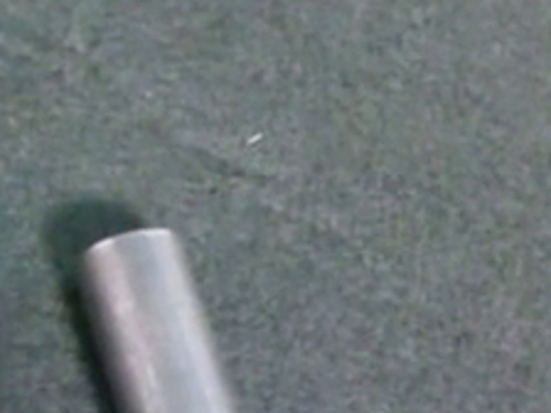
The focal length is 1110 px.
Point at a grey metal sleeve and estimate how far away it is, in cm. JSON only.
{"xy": [156, 333], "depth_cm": 15.9}
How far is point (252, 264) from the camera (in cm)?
18.3
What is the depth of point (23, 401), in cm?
16.3
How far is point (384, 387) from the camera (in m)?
0.185
